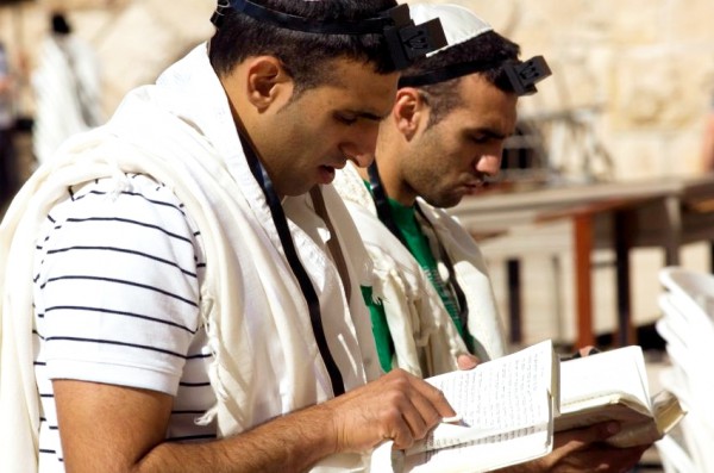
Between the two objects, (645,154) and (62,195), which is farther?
(645,154)

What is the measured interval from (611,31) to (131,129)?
1040 cm

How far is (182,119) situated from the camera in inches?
128

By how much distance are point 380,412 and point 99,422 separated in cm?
43

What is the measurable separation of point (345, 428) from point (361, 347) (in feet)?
1.62

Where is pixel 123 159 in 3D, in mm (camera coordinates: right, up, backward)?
(-312, 103, -3049)

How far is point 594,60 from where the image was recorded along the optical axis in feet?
44.5

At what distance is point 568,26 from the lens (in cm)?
1355

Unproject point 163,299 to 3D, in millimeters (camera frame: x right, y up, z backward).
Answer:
(-246, -80, -2910)

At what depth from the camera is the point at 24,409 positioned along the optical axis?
309 centimetres

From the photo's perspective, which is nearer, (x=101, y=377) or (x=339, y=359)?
(x=101, y=377)

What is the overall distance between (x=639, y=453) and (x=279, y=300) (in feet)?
3.51

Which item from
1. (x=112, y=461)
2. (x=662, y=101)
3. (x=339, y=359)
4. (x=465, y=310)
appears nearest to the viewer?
(x=112, y=461)

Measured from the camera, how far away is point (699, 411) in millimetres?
4171

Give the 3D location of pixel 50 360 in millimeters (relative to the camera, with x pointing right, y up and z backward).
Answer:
(-386, -156, -2881)

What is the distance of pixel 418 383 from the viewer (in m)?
3.19

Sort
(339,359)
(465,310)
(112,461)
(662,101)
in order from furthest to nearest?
(662,101) → (465,310) → (339,359) → (112,461)

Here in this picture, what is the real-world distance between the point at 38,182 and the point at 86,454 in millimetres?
548

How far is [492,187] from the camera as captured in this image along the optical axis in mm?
12673

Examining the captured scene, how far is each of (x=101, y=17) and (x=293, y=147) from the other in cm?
1262

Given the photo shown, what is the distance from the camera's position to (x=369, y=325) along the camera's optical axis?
143 inches

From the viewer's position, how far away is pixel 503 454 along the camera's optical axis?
3071 millimetres

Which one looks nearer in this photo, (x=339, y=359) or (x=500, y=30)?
(x=339, y=359)
